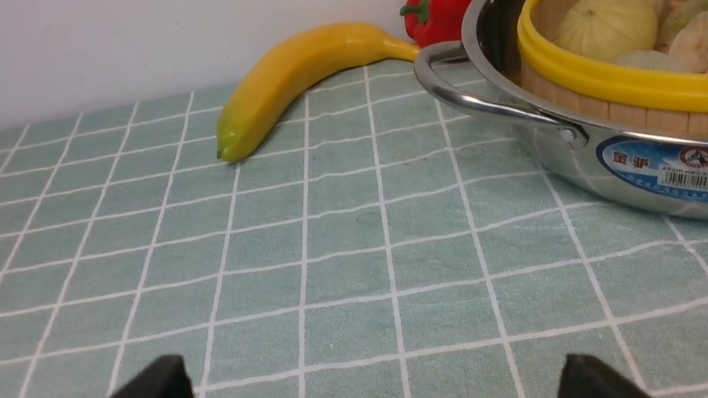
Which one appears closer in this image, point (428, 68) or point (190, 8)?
point (428, 68)

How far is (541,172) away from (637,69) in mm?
98

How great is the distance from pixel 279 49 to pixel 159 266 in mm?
200

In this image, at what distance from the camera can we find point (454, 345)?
11.80 inches

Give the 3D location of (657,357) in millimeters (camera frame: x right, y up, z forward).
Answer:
(122, -64, 274)

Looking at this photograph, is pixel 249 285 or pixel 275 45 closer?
pixel 249 285

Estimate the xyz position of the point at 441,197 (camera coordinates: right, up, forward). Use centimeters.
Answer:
(4.9, 0.1, 38.6)

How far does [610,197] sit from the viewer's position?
339 mm

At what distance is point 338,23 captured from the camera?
54.4 centimetres

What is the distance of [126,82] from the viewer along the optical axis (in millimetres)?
562

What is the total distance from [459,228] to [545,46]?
0.327 feet

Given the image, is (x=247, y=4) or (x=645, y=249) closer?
(x=645, y=249)

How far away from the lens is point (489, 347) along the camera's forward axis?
295 mm

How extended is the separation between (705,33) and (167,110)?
373mm

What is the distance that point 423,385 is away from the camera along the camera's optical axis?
11.28 inches

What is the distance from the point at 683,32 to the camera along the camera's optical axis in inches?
14.17

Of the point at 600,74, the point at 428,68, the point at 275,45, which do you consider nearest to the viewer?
the point at 600,74

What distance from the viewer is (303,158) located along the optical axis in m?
0.448

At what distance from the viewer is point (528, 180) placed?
0.382m

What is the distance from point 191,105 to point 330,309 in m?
0.268

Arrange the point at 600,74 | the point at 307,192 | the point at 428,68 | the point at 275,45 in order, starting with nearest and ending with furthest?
the point at 600,74
the point at 428,68
the point at 307,192
the point at 275,45

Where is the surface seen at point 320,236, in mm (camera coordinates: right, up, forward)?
(-19, -21, 380)

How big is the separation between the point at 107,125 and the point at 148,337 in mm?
249
